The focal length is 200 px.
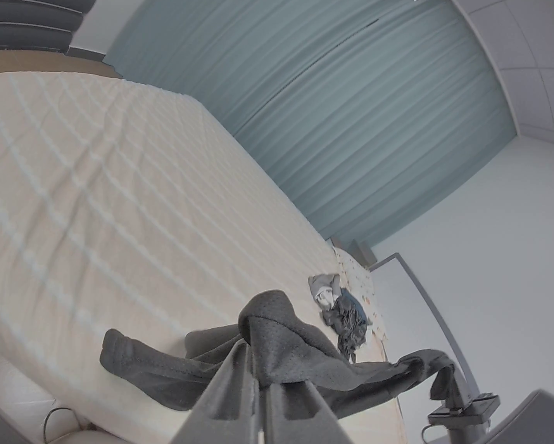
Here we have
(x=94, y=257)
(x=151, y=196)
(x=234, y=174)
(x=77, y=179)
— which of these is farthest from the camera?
(x=234, y=174)

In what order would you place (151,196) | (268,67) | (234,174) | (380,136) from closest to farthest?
(151,196) → (234,174) → (268,67) → (380,136)

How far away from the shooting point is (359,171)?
5.614 feet

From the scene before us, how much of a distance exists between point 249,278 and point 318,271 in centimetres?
56.9

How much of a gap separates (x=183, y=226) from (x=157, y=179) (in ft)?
0.467

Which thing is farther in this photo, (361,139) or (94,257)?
(361,139)

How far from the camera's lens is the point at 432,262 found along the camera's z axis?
4.445 feet

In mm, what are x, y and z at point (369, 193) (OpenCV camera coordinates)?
(854, -269, 1792)

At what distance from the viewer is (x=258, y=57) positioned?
1.354m

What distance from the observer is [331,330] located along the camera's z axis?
0.700 metres

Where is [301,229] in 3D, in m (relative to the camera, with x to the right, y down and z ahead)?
(0.151, 0.043, 1.246)

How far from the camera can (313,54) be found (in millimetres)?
1327

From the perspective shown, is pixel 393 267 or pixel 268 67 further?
pixel 393 267

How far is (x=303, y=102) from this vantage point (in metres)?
1.500

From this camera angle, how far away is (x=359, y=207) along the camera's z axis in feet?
6.087

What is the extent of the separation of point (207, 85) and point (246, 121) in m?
0.466

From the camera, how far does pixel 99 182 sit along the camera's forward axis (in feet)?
0.956

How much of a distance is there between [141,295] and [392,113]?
198.6cm

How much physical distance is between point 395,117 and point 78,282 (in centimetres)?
205.6

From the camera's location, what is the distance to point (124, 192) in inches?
13.13

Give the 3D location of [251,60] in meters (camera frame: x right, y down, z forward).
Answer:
(-0.177, -1.297, 1.365)

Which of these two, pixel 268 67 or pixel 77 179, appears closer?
pixel 77 179

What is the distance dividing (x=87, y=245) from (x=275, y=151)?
161.3 cm
